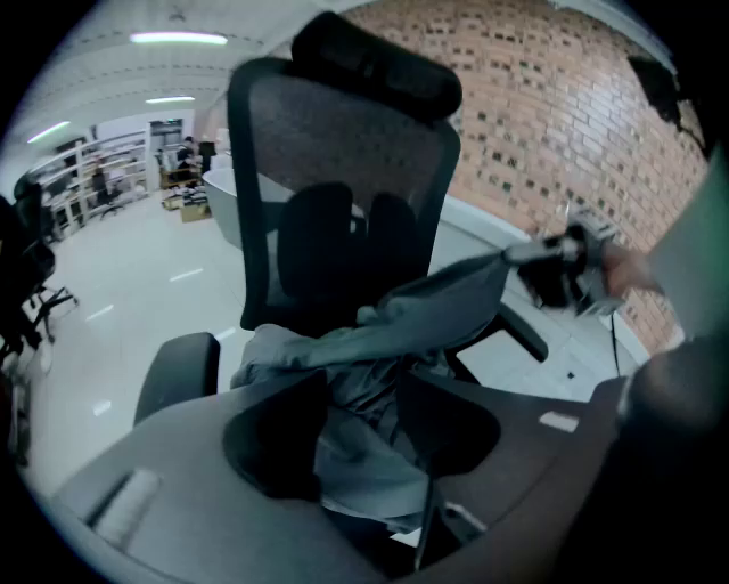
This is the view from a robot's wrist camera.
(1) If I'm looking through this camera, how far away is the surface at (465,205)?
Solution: 76.8 centimetres.
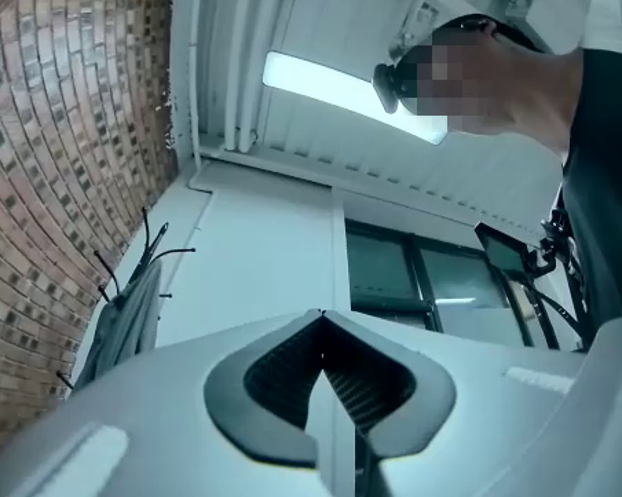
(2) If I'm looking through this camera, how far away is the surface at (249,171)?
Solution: 171.2 centimetres.
